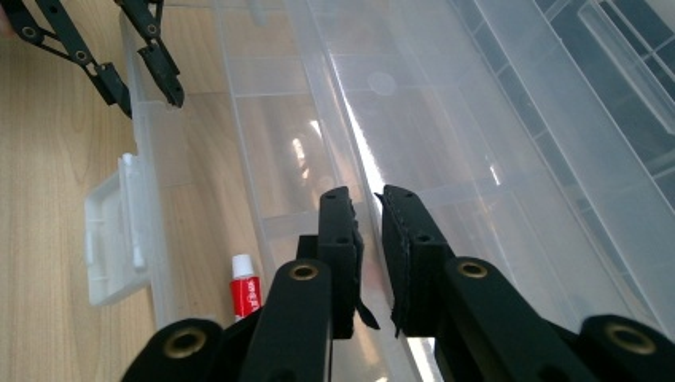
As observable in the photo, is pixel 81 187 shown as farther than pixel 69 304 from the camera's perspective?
Yes

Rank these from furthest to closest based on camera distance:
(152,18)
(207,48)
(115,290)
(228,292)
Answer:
(207,48) → (228,292) → (152,18) → (115,290)

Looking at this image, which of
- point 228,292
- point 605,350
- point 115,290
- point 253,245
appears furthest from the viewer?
point 253,245

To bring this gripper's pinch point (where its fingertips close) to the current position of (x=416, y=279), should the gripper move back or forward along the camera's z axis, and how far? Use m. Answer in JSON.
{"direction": "back", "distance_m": 0.034}

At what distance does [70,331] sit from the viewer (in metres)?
0.218

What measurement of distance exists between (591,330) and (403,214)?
0.148ft

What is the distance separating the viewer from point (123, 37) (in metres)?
0.212

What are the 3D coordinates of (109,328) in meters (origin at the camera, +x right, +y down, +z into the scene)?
(-0.149, 0.089, 0.224)

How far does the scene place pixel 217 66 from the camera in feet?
1.132

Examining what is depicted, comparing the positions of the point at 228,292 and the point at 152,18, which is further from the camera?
the point at 228,292

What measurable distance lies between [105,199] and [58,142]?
0.365 ft

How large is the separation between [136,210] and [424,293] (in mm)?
148

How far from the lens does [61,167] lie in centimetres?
26.1

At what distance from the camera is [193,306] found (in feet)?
0.800

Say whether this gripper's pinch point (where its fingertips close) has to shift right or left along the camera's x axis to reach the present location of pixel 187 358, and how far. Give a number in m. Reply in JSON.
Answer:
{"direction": "left", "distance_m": 0.032}

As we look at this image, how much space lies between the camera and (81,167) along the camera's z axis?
265 millimetres

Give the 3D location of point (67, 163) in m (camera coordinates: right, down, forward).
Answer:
(-0.207, -0.023, 0.264)

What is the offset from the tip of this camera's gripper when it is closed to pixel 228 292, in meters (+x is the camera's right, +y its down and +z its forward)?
(-0.089, 0.065, 0.142)

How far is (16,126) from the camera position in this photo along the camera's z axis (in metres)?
0.266

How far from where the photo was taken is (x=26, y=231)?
23.6cm

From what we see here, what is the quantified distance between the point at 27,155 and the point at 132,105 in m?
0.138

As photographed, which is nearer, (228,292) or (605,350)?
(605,350)

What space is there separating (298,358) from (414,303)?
38mm

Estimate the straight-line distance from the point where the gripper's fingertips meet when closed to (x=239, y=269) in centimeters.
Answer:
16.1

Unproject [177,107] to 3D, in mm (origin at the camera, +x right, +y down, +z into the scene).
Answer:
(-108, -58, 234)

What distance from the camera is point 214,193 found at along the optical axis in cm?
28.5
